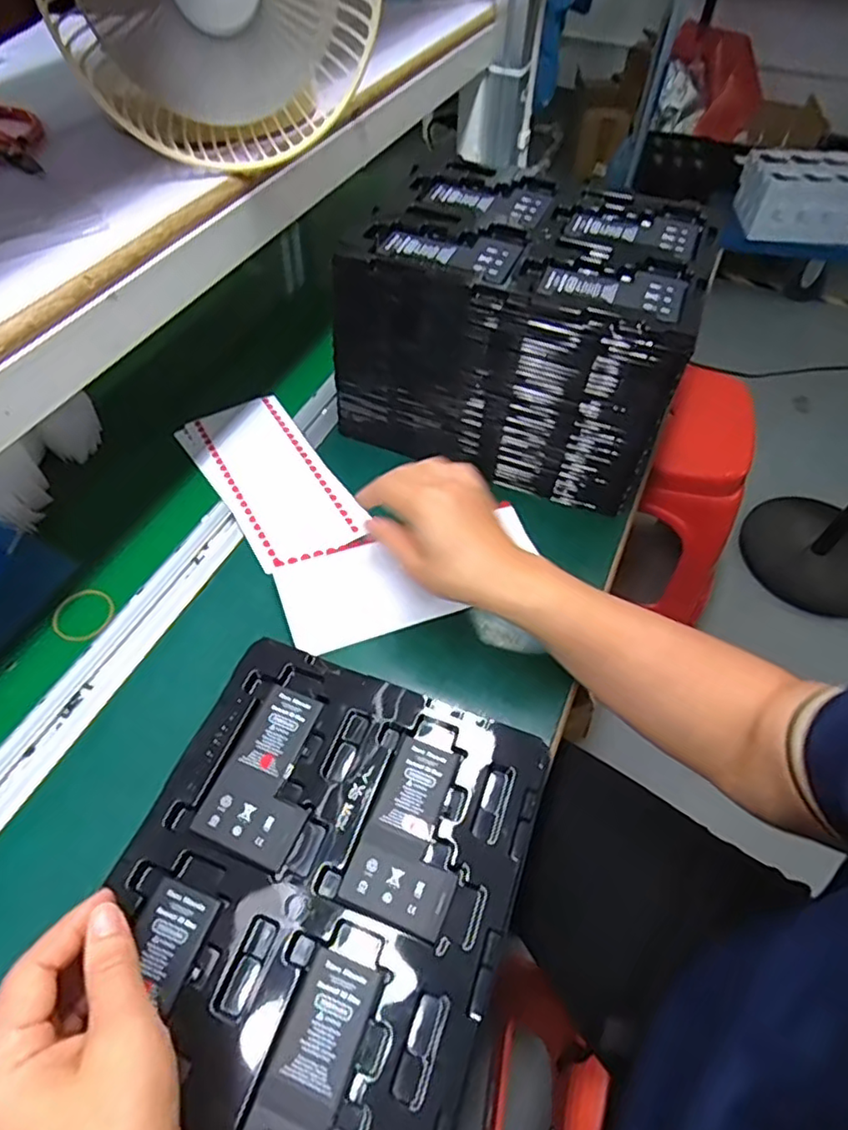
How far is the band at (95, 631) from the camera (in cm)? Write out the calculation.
Edge pixels: (51, 616), (115, 615)
Physical size ≈ 5.0 cm
Size in the image = √((115 - 51)² + (616 - 615)²) = 64 px
Focal length ≈ 620 px
Depth = focal length · physical size / size in the image = 620 · 5.0 / 64 = 48.4 cm
